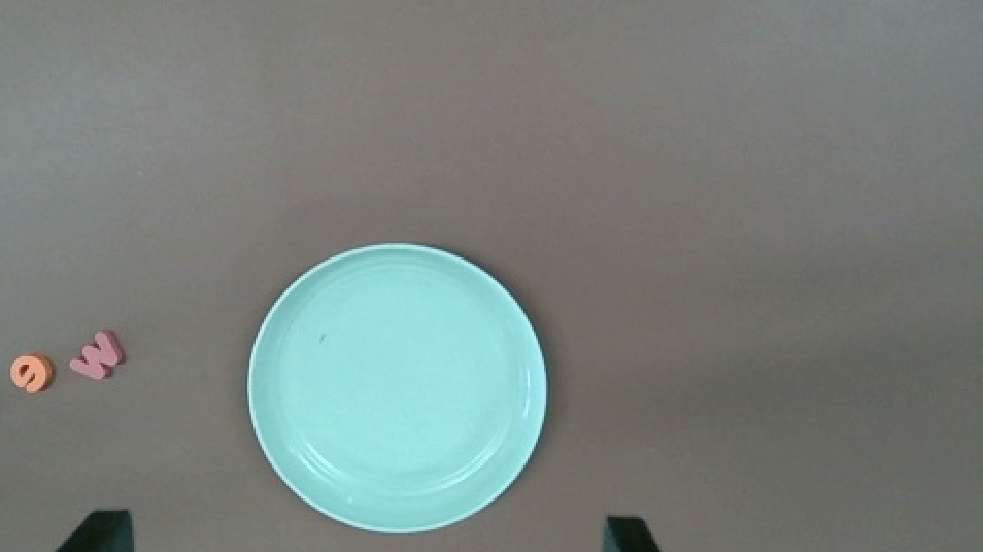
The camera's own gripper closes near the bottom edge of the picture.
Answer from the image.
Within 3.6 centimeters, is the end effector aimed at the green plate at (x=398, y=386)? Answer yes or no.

no

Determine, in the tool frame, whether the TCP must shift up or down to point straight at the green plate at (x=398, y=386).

down

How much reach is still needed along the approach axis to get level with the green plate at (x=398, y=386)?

379 millimeters

